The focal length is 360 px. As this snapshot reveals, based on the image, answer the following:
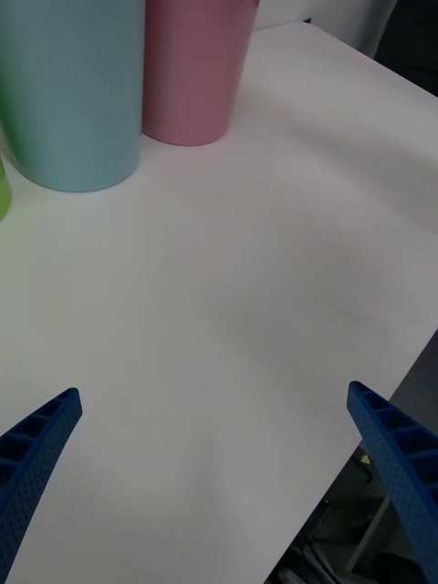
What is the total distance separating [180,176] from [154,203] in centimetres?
6.1

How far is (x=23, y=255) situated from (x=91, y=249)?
0.06 meters

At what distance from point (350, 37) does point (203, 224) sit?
986mm

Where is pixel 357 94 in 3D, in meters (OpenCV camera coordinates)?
(0.255, -0.364, 0.649)

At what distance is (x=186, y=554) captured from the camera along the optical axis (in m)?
0.25

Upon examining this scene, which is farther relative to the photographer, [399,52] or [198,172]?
[399,52]

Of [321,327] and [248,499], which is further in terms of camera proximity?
[321,327]

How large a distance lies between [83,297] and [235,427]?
0.18 meters

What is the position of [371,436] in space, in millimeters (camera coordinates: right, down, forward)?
(56, 51, 128)

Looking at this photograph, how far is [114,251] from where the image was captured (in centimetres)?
35.9

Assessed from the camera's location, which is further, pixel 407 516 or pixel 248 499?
pixel 248 499

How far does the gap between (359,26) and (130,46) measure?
1013 mm

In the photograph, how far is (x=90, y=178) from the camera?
382mm

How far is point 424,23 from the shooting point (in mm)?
873

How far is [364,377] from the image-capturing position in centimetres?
35.0

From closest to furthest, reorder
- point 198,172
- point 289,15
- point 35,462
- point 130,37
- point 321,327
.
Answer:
point 35,462, point 130,37, point 321,327, point 198,172, point 289,15

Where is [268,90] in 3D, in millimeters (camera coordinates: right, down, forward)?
(86, -341, 597)

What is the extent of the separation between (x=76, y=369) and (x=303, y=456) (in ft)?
0.66

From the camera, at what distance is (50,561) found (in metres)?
0.23

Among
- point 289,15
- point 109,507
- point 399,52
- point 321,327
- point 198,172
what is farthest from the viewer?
point 399,52

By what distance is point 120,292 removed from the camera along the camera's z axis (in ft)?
1.10

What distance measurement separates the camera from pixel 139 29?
30.4 cm

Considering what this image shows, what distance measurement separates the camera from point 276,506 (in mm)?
277
